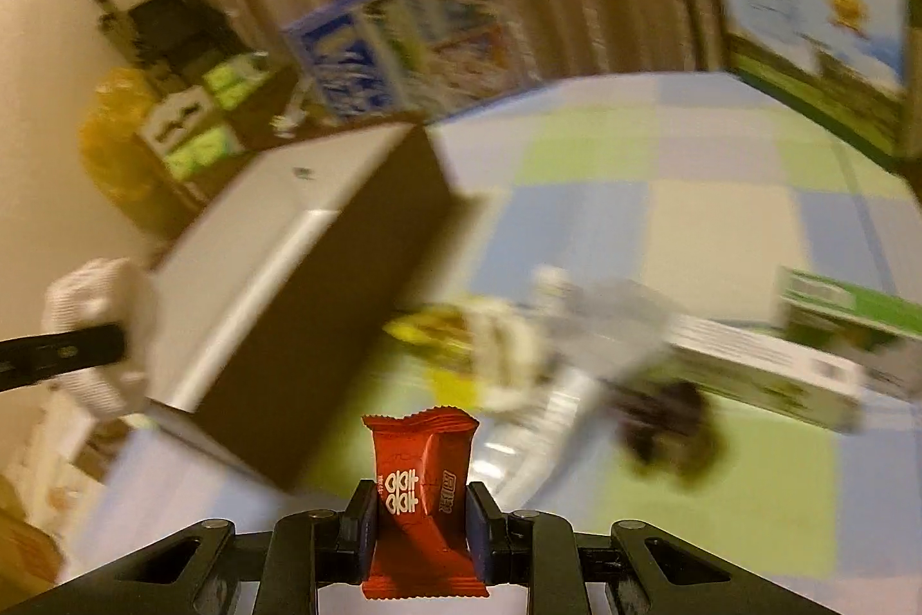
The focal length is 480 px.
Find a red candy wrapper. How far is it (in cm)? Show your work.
Position in the image: (423, 451)
Edges: (421, 412), (425, 596)
Apparent size = √((425 - 421)² + (596 - 412)²) = 184 px
Real size ≈ 5.1 cm
Depth = focal length × real size / apparent size = 480 × 5.1 / 184 = 13.3 cm
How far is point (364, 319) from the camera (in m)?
0.383
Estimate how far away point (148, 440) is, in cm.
45.6
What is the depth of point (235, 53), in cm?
160.4
